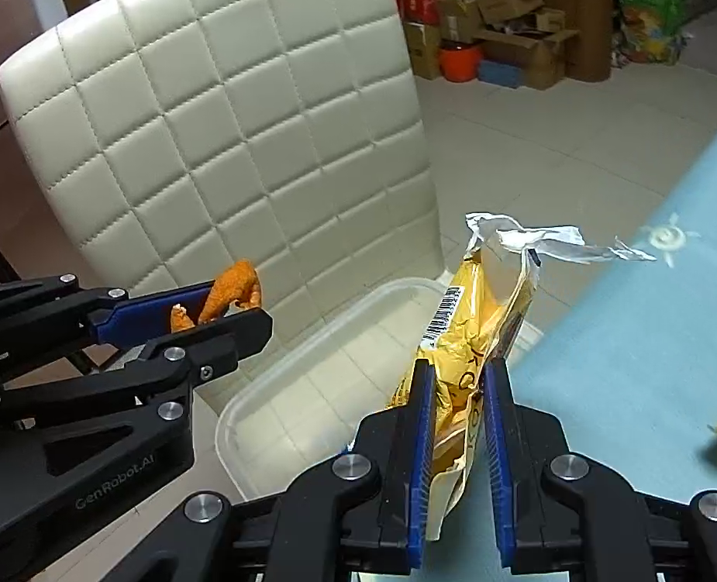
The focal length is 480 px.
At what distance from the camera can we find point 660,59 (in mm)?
1878

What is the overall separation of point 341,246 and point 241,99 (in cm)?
21.3

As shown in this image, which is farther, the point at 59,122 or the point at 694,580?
the point at 59,122

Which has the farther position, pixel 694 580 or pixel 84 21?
pixel 84 21

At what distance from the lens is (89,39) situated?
0.32m

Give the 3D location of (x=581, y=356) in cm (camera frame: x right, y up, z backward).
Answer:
(10.7, -3.3, -21.2)

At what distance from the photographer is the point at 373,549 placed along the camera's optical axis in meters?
0.07

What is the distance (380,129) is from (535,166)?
1225 mm

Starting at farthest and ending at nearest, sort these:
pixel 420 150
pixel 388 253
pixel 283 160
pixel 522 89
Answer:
1. pixel 522 89
2. pixel 388 253
3. pixel 420 150
4. pixel 283 160

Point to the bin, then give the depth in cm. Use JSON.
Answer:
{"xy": [304, 369], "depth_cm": 45.4}

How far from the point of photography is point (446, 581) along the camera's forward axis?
0.532ft

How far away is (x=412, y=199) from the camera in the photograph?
0.57m

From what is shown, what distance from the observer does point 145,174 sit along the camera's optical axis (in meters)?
0.40

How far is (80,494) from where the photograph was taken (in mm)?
86

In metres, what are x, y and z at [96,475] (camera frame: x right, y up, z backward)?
(-0.061, -0.041, -0.091)

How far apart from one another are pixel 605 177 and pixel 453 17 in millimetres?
1099

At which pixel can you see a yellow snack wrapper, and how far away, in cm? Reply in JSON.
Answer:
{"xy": [471, 324], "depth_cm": 12.5}

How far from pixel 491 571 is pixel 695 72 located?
2598mm

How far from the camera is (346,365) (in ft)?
1.80
